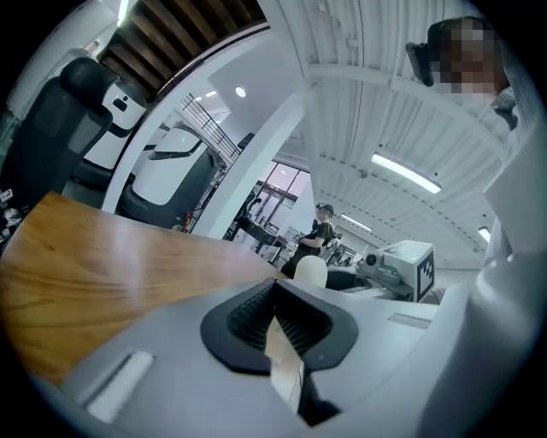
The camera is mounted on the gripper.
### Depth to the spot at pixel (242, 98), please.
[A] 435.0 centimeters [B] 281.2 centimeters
[A]

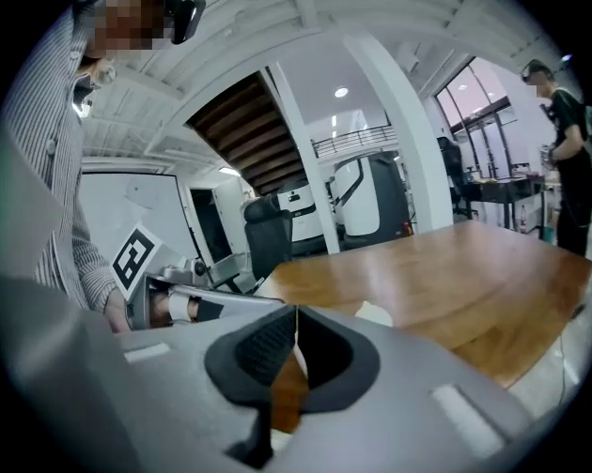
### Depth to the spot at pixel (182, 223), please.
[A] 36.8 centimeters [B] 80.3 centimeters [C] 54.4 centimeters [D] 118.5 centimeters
[D]

